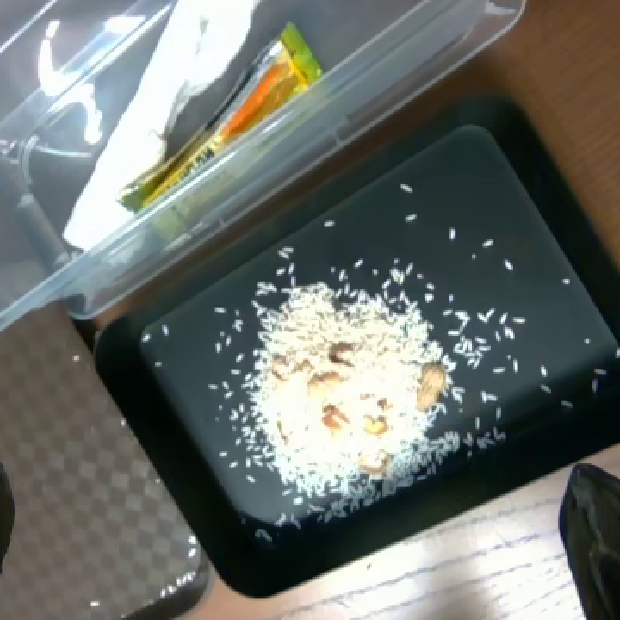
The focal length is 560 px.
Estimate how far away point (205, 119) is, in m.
0.323
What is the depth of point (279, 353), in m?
0.343
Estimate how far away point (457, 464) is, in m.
0.326
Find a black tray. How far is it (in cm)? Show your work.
Location: (474, 166)
Endpoints: (172, 495), (597, 239)
Span in the image = sqrt((597 - 172)^2 + (495 - 239)^2) = 496 px
Physical span ≈ 28.3 cm
Depth = focal length * physical span / span in the image = 560 * 28.3 / 496 = 32.0 cm
